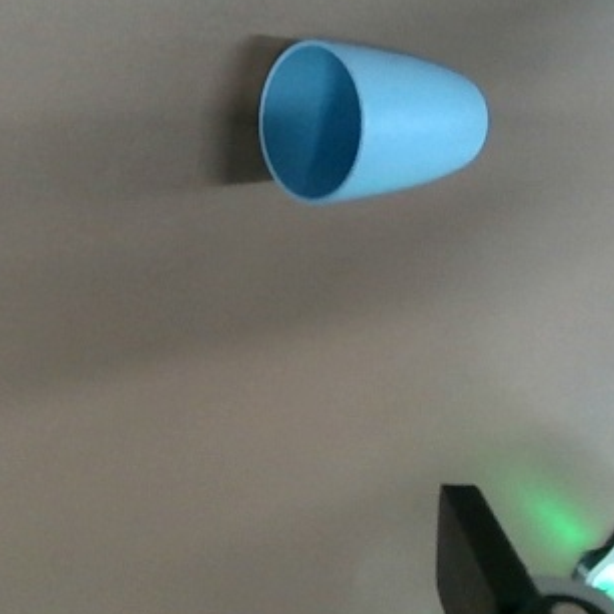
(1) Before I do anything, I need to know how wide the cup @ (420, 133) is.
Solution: about 68 millimetres
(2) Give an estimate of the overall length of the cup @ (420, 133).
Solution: about 119 millimetres
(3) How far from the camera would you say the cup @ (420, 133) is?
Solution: about 369 millimetres
